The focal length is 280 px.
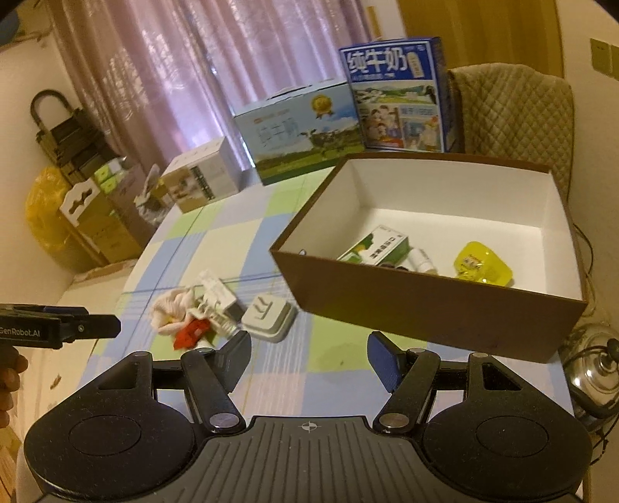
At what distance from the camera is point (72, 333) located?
0.148 meters

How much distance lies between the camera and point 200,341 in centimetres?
39.2

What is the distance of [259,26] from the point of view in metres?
1.098

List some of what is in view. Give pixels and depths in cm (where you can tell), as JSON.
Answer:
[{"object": "small white bottle", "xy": [421, 260], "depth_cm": 37.0}, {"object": "green-and-white carton", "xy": [375, 250], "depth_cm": 40.4}, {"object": "flat white case", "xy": [269, 315], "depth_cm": 38.6}, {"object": "metal kettle", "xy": [595, 375]}, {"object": "white cloth", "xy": [170, 313], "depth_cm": 41.1}, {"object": "yellow pouch", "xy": [481, 267], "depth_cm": 32.6}]

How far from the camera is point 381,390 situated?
0.294 meters

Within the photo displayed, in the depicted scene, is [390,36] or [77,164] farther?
[77,164]

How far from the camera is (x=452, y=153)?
368 mm

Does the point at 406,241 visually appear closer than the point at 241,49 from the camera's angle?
Yes

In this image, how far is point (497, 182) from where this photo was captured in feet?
1.163

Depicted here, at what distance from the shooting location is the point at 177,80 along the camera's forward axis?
4.242 ft

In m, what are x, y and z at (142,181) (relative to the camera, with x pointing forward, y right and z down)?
(1.331, -0.895, -0.465)

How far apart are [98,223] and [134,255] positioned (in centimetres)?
26.0

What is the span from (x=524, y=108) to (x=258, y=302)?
2.675 feet

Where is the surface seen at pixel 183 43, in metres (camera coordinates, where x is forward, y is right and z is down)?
(1.115, -0.682, -1.228)

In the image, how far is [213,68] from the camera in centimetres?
124.7

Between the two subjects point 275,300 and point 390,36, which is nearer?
point 275,300

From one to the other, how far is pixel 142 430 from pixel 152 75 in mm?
1907

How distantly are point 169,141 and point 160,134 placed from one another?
0.078 metres
